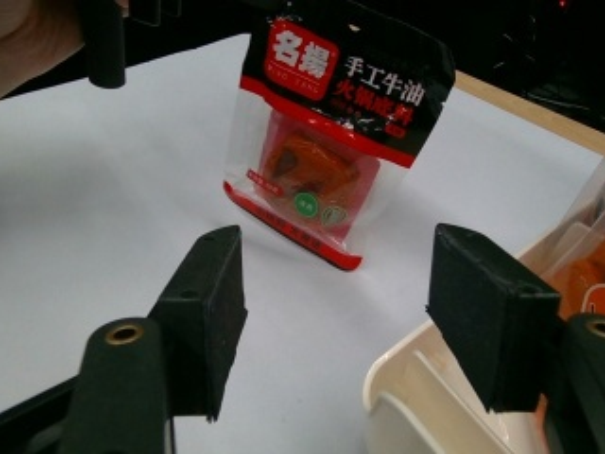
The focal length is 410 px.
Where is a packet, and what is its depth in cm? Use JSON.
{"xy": [348, 76], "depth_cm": 21.9}
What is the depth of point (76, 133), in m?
0.416
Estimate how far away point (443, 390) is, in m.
0.163
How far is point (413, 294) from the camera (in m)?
0.271
